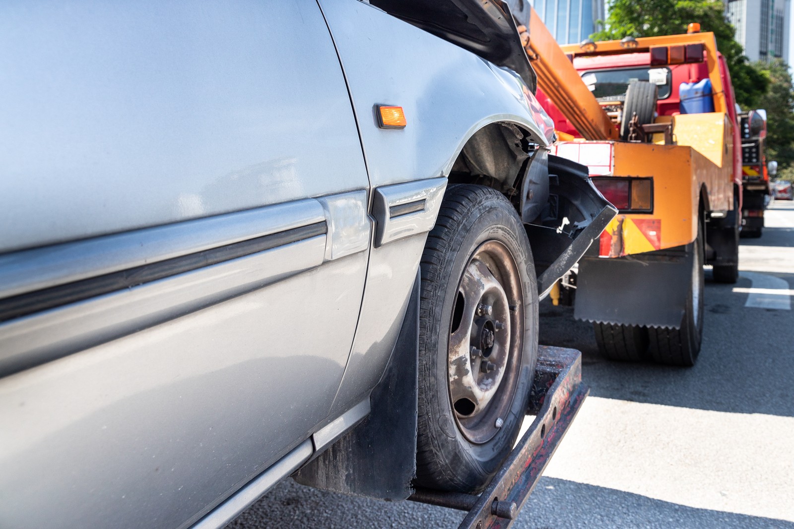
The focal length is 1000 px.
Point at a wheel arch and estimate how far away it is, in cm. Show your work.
Location: (494, 154)
Edge pixels: (449, 182), (532, 130)
Span in the image = √((532 − 449)² + (182 − 130)²) = 98 px
True span ≈ 19.2 cm
Distance from the camera = focal length × true span ÷ span in the image = 1000 × 19.2 ÷ 98 = 195.9 cm
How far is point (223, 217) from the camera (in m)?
1.24
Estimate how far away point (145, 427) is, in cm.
119.4
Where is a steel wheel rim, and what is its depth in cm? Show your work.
Location: (485, 342)
Edge pixels: (477, 443), (495, 240)
Span in the image = √((495 − 477)² + (443 − 240)²) = 204 px
True span ≈ 37.7 cm
Distance from the camera = focal length × true span ÷ span in the image = 1000 × 37.7 ÷ 204 = 184.8 cm
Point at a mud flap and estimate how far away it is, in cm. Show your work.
Location: (379, 432)
Edge pixels: (351, 493), (418, 271)
Span in the image = √((418 − 351)² + (493 − 271)²) = 232 px
True span ≈ 37.2 cm
Distance from the camera = focal length × true span ÷ span in the image = 1000 × 37.2 ÷ 232 = 160.3 cm
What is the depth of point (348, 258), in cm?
141.3
